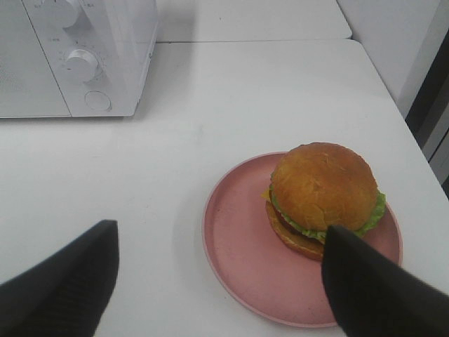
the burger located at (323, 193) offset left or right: 94 mm to the right
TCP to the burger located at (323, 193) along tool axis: 185 mm
